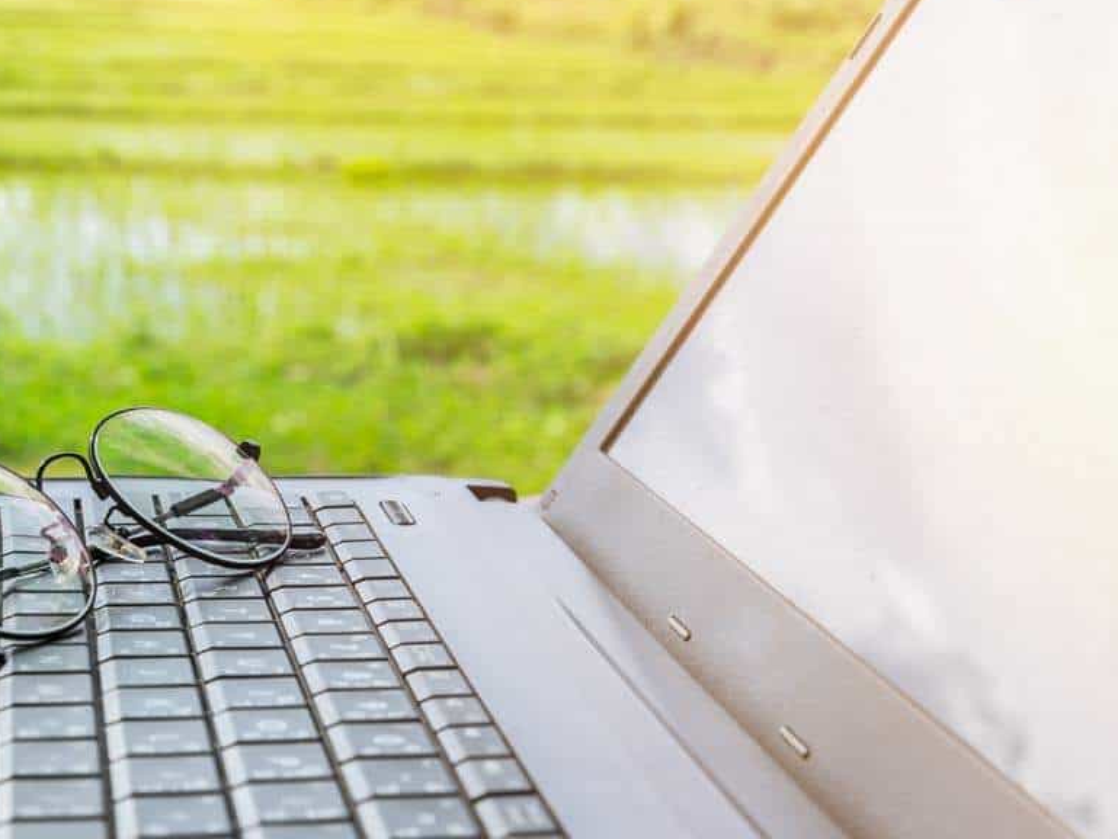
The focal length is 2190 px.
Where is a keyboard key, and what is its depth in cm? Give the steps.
Pixel: (288, 803)
Edges: (231, 804), (343, 801)
Apparent span = √((343 − 231)² + (804 − 801)²) = 112 px
Actual span ≈ 1.9 cm
Depth = focal length × actual span ÷ apparent span = 2190 × 1.9 ÷ 112 = 37.2 cm
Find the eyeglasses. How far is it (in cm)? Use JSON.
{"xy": [44, 546], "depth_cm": 44.1}
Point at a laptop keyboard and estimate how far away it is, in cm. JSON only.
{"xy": [199, 711], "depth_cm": 39.1}
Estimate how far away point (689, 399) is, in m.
0.480
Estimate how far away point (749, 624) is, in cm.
42.7
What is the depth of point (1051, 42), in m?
0.413
